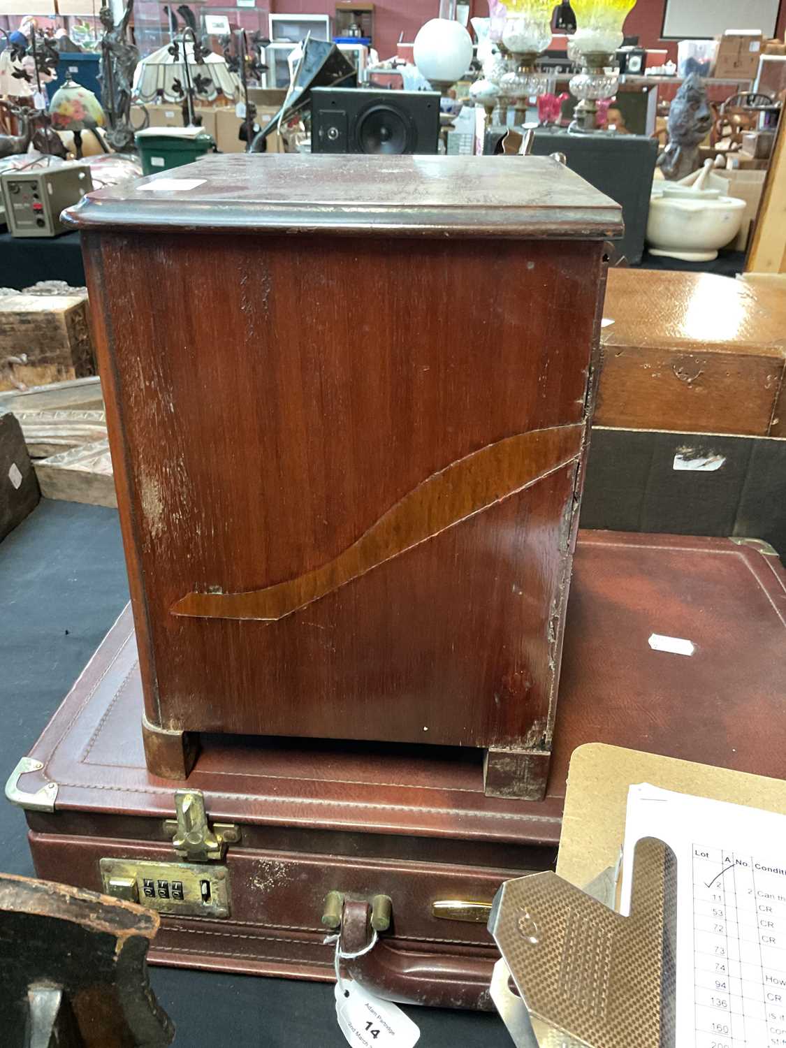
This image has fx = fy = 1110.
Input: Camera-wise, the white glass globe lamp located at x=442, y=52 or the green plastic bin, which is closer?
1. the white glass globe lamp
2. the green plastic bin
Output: 1
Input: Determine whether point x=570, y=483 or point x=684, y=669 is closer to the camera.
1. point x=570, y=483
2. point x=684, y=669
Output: 1
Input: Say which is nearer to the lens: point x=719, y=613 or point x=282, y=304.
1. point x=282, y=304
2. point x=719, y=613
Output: 1
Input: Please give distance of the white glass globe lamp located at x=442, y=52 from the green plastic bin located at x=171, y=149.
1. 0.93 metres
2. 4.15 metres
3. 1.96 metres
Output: 1
